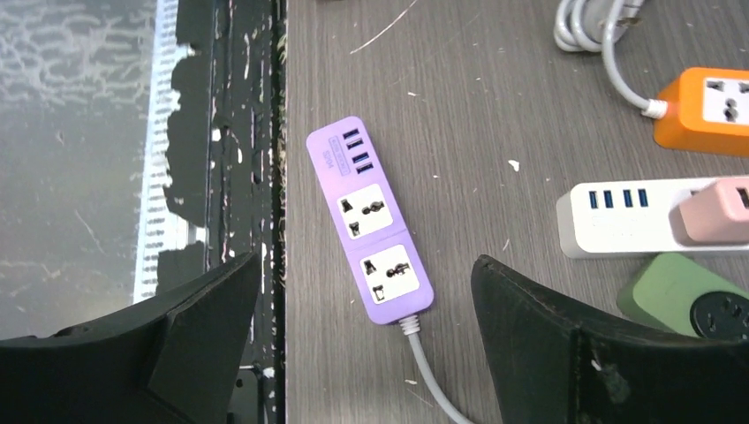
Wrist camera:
Do I correct left or right to get aligned with the green power strip at (675, 282)?
right
Do I correct left or right to get aligned with the pink plug at (711, 215)?
right
